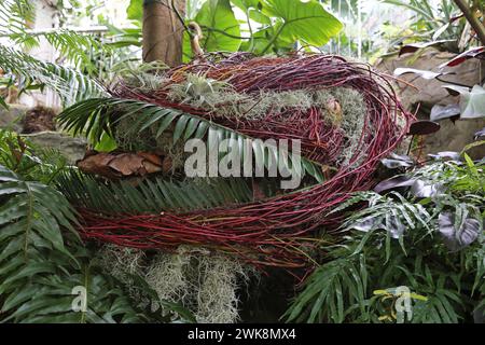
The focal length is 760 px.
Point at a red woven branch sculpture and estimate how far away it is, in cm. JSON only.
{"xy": [320, 145], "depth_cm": 305.5}
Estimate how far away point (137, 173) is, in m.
3.055
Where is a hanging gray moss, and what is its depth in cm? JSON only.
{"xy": [181, 279], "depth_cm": 293.4}
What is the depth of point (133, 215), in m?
2.935
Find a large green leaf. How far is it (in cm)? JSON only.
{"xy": [162, 122], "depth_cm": 290.9}
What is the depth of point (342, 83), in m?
3.190
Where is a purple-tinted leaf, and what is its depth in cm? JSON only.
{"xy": [418, 72], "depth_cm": 357.7}
